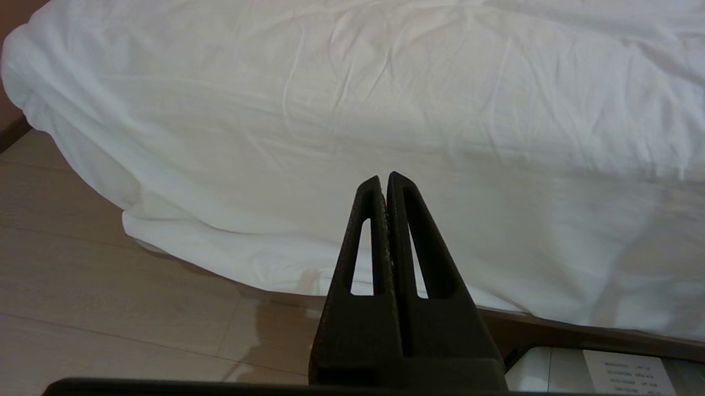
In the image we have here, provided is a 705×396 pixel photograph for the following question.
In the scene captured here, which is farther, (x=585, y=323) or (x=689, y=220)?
(x=585, y=323)

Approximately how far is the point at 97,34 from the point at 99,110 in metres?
0.079

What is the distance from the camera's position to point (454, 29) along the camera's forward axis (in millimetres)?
352

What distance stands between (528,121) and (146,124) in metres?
0.381

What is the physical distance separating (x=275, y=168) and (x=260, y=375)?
19.35 inches

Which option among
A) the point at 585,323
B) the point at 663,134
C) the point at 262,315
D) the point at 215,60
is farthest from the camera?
the point at 262,315

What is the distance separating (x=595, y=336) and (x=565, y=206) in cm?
23.1

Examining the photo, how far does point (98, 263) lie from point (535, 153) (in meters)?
0.932

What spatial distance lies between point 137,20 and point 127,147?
0.137 m

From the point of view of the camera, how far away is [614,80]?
316 millimetres

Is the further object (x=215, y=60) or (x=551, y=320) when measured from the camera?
(x=551, y=320)

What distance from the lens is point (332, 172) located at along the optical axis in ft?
1.209

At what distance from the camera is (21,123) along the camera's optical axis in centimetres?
109.4

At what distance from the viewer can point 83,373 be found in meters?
0.710

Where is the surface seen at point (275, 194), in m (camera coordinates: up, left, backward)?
(0.011, 0.089, -0.412)

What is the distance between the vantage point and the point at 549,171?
1.036ft

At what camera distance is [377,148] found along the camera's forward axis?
1.106 ft

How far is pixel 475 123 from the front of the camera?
31.3 cm

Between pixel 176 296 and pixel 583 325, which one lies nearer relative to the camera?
pixel 583 325

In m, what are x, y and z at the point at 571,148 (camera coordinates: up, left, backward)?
(0.047, -0.185, -0.303)

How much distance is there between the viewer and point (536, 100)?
0.311 meters

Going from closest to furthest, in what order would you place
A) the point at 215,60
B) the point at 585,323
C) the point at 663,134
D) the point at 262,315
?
the point at 663,134, the point at 215,60, the point at 585,323, the point at 262,315

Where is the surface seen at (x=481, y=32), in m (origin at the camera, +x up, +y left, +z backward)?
(0.168, -0.126, -0.350)
